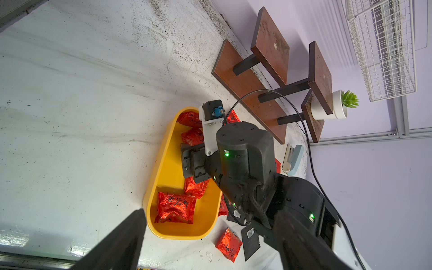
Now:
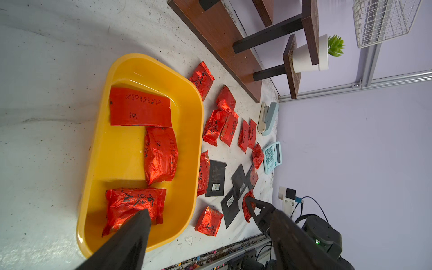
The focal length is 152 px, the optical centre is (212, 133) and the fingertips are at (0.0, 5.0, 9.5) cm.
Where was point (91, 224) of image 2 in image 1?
[151, 212]
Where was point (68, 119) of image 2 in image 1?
[148, 142]
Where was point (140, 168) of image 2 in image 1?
[182, 180]
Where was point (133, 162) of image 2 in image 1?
[179, 176]
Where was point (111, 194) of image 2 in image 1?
[161, 195]
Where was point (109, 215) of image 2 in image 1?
[159, 209]
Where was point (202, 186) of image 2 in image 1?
[224, 208]
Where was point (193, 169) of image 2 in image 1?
[218, 190]
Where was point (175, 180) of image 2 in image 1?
[204, 196]
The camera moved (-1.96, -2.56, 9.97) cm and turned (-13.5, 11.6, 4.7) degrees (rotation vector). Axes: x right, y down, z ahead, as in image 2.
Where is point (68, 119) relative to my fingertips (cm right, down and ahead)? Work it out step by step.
Same point in image 1: (148, 142)
Lens distortion: small
With the camera's turn undone = (148, 142) rotated by (13.5, -11.6, -4.7) degrees = (106, 112)
Disparity in x = 106 − 68 = 38 px
Pixels from centre = 106 − 212 = -106 px
Depth = (focal length × move right − pixels from centre × move ahead) / disparity = (152 × (-1.96) − (-106) × 9.97) / 38 = (-297.92 − (-1056.82)) / 38 = 758.9 / 38 = 20.0 cm
Right of the camera ≈ -18.9 cm
Down from the camera ≈ -1.7 cm
From the fingertips = (right, down, depth) − fingertips = (-18.9, -1.7, 20.0) − (0.0, 5.0, 9.5) = (-18.9, -6.7, 10.5) cm
Is that point where the fingertips would close? no
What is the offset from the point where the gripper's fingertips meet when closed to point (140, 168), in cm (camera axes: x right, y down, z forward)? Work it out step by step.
Same point in image 1: (182, 180)
Lens distortion: small, but non-square pixels can throw off triangulation
Depth by eye ≈ 25.9 cm
Right of the camera ≈ -12.1 cm
Down from the camera ≈ 5.6 cm
From the fingertips = (right, down, depth) − fingertips = (-12.1, 5.6, 25.9) − (0.0, 5.0, 9.5) = (-12.1, 0.6, 16.4) cm
Is that point where the fingertips would close? no
